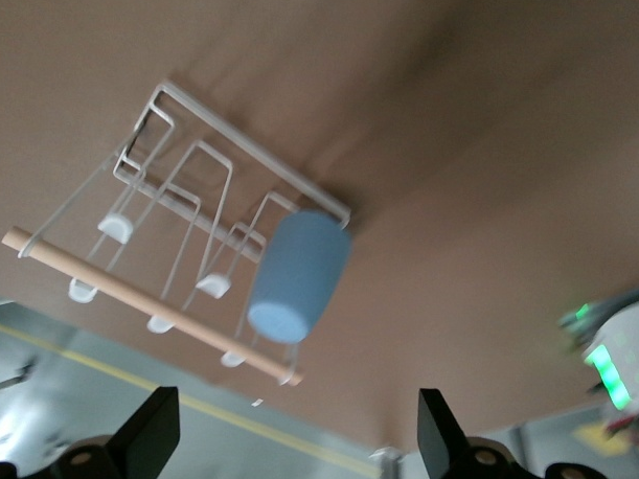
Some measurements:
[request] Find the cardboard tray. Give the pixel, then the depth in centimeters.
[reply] I can't find the cardboard tray in this picture.
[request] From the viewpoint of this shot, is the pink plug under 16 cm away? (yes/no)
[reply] The camera can't see the pink plug from here.
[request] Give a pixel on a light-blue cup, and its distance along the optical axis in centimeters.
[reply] x=299, y=276, 33.8 cm
